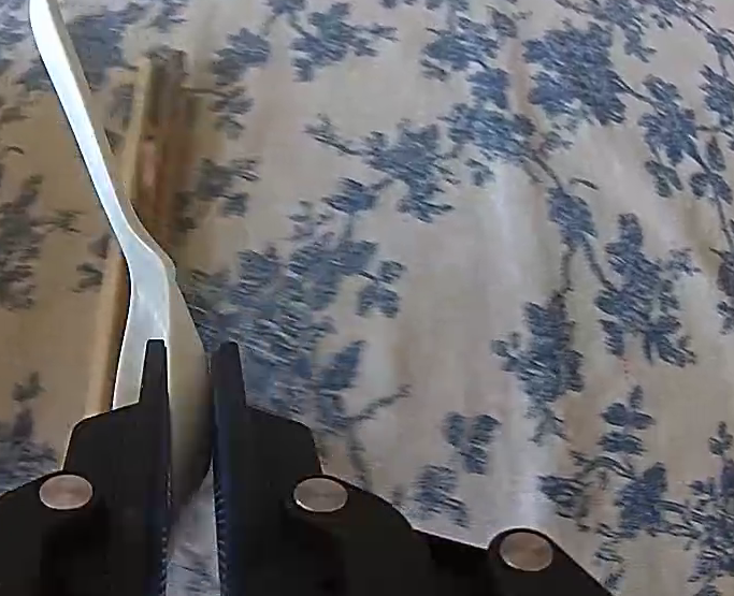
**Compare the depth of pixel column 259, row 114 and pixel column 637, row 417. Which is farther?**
Pixel column 259, row 114

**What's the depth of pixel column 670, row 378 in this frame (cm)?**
20.9 centimeters

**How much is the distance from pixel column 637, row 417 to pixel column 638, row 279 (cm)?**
5.1 centimeters

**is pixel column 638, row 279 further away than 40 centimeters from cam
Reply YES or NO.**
NO

